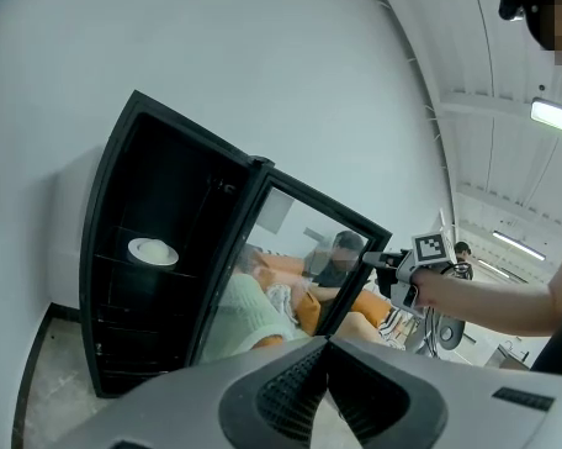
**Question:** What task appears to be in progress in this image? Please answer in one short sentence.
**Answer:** A person appears to be opening or closing the glass door of a black cabinet with a hand-held gripper.

**Question:** Work out how far pixel (411,275) is from the camera's viewpoint.
**Answer:** 26.8 cm

**Question:** How far off is the plate at (152,253) from pixel (248,223)?
**Answer:** 29.3 cm

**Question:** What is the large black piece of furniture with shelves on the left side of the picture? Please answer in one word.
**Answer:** Cabinet

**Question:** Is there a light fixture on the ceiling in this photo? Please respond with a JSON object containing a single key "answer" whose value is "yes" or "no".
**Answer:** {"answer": "yes"}

